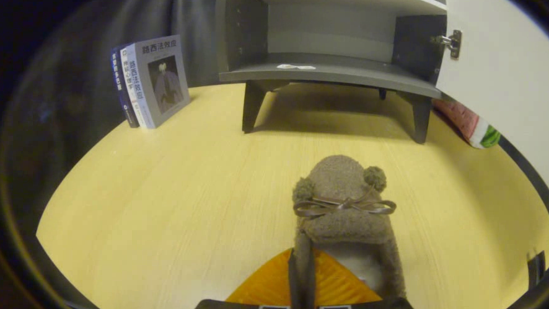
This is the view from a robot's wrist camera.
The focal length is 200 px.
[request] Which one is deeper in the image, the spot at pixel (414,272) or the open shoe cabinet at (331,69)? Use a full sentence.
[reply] Of the open shoe cabinet at (331,69) and the spot at pixel (414,272), the camera is farther from the open shoe cabinet at (331,69).
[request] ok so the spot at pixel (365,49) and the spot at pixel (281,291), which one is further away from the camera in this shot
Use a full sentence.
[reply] In this photo, of the spot at pixel (365,49) and the spot at pixel (281,291), the more distant one is the spot at pixel (365,49).
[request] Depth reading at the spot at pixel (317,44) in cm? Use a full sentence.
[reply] From the lens, the spot at pixel (317,44) is about 47.2 centimeters away.
